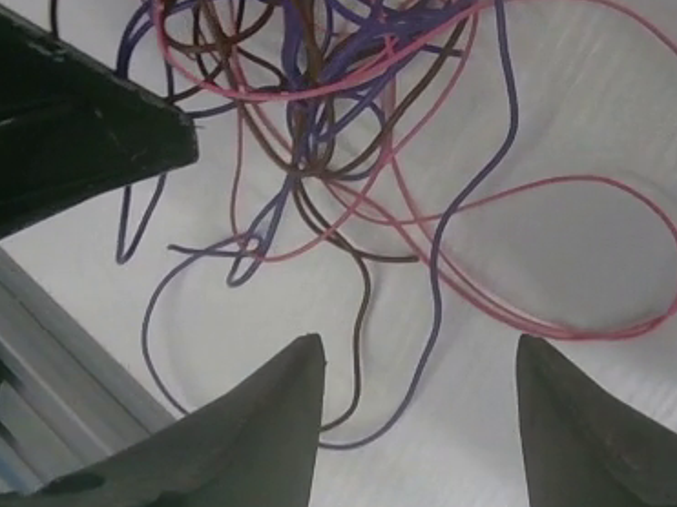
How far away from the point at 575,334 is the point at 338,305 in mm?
77

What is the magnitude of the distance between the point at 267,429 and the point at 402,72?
133 mm

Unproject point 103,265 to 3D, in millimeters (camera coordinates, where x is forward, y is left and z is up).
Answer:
(287, 90, -4)

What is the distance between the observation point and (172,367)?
27.7cm

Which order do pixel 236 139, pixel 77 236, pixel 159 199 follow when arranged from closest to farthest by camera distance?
pixel 236 139, pixel 159 199, pixel 77 236

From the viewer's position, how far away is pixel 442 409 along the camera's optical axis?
215 millimetres

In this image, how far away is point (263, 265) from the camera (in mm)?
244

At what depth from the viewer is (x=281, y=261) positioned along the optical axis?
0.240m

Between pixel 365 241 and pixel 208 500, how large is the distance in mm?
151

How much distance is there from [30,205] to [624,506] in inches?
5.70

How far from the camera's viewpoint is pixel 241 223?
0.808 ft

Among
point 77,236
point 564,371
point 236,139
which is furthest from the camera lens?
point 77,236

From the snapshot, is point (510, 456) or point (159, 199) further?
point (159, 199)

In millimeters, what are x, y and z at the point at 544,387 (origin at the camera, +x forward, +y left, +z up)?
(116, -35, -22)

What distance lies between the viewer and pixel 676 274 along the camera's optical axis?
0.563 feet

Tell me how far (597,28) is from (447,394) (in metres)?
0.111

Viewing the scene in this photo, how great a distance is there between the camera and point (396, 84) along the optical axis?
0.206 metres

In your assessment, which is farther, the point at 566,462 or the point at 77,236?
the point at 77,236

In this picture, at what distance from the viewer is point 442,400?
21.4cm

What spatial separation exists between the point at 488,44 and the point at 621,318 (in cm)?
8.1

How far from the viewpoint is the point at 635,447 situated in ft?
0.274

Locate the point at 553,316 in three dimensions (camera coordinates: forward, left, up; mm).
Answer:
(190, -59, -17)
